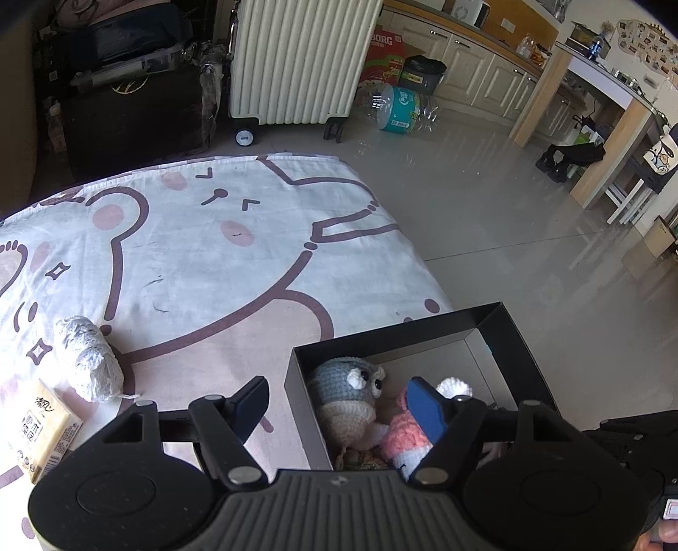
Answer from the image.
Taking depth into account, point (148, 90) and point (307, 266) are 59 centimetres apart.
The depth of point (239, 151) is 73 centimetres.
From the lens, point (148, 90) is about 47 centimetres away.
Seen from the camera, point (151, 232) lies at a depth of 31 centimetres.
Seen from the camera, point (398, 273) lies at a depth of 35 centimetres.
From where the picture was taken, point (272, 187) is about 39 centimetres away.
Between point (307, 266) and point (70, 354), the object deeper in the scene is point (307, 266).
